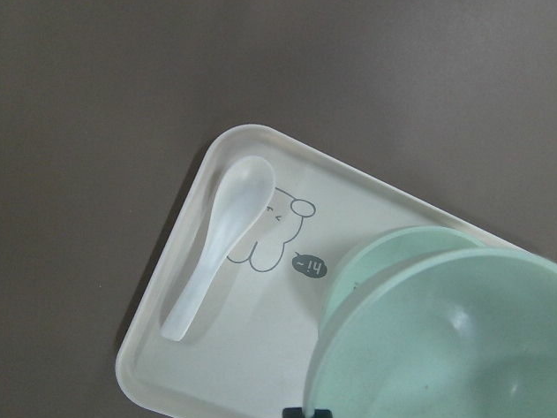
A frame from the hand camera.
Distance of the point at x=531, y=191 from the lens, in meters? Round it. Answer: 0.33 m
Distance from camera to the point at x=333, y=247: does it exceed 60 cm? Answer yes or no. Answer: no
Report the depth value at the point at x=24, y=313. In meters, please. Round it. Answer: 0.29 m
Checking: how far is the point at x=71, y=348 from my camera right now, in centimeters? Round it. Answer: 29 cm
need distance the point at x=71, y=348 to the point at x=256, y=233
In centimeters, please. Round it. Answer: 16 cm
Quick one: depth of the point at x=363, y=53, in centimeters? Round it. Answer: 29 cm
